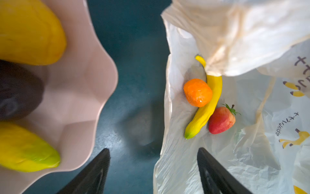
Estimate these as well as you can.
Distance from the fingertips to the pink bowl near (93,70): 12 cm.
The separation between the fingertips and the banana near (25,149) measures 13 cm.
